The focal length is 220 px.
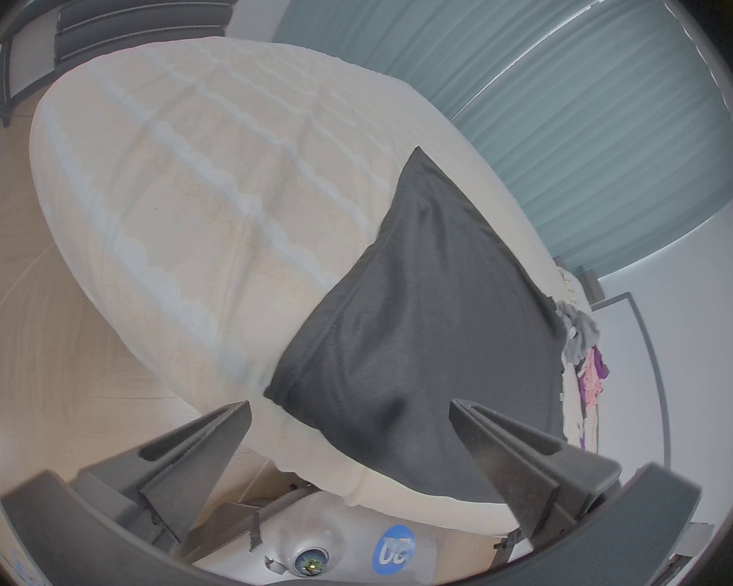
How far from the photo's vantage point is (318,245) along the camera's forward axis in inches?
6.14

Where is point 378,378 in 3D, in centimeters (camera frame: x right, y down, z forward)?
(0.8, 5.4, 13.4)

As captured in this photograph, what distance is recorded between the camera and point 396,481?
0.379ft

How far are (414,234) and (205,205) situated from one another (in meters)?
0.184

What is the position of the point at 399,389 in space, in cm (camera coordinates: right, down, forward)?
(2.3, 6.5, 14.0)

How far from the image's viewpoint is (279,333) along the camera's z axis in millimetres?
118

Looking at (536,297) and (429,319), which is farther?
(536,297)

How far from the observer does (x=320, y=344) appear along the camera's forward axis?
121mm

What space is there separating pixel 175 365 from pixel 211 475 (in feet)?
0.226

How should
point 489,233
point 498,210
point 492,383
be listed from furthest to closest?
1. point 498,210
2. point 489,233
3. point 492,383

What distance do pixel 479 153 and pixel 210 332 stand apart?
69.33 inches

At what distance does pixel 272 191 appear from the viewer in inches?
5.82

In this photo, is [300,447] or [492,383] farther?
[492,383]

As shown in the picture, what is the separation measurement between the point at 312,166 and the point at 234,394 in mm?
196

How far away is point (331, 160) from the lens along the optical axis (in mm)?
204

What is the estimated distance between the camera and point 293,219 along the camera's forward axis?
151 millimetres

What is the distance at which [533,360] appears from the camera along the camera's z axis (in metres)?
0.317

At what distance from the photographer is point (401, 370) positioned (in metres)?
0.147

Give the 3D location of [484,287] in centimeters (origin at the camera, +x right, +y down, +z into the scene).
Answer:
(16.0, -0.7, 28.0)

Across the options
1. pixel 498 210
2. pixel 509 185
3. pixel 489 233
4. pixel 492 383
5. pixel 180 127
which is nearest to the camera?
pixel 180 127

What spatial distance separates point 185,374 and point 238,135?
0.193 meters

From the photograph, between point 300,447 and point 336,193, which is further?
point 336,193

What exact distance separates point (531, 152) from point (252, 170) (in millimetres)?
1752
